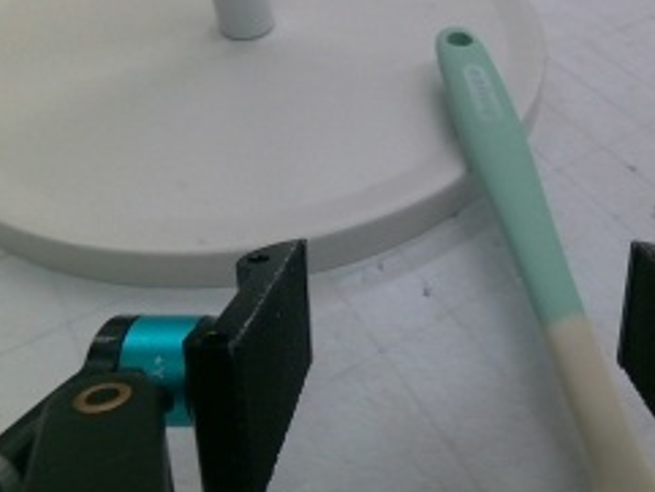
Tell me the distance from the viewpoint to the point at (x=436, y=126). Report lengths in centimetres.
17.1 centimetres
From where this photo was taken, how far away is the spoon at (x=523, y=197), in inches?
5.8 inches
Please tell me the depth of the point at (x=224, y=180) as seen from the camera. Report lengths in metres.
0.162 metres
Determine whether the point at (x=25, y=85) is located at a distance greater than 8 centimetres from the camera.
yes
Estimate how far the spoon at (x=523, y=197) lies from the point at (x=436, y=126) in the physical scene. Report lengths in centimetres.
3.8 centimetres
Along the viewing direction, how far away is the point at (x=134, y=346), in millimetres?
81 millimetres
